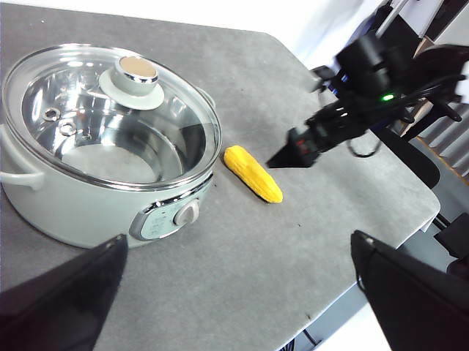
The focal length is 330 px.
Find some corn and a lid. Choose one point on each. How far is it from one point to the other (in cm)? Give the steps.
Corn: pixel (253, 172), depth ≈ 58.7 cm
Lid: pixel (110, 118), depth ≈ 47.1 cm
Gap in the image plane ≈ 22.0 cm
Depth gap = 58.7 - 47.1 = 11.6 cm
Total distance = √(gap in the image plane² + depth gap²) = √(22.0² + 11.6²) = 24.9 cm
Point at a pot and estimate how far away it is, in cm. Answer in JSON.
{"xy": [102, 189], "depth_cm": 31.0}
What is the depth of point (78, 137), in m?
0.47
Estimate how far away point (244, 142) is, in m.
0.69
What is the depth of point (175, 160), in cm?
49.3
